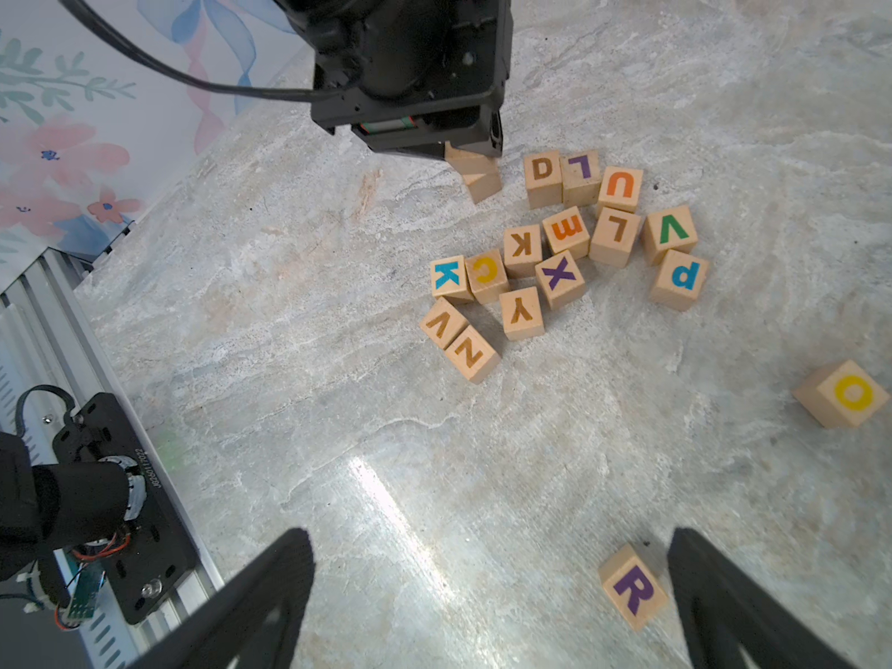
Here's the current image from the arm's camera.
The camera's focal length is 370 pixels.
If a push sent the light-wood letter block at (619, 224) sliding toward the wooden block at (838, 393), which direction would it head from the camera's viewpoint, left or right? Answer: right
Should I tell a person facing the camera to turn to their left from the light-wood letter block at (619, 224) to find the wooden block at (838, 393)? Answer: yes
Reading the photo row by row from the bottom, which of the wooden block at (838, 393) or the light-wood letter block at (619, 224) would you reach first? Answer: the wooden block
A scan reads the image's pixels row by row starting from the top. Which does it reach first, the light-wood letter block at (619, 224) or the wooden block at (838, 393)? Answer: the light-wood letter block
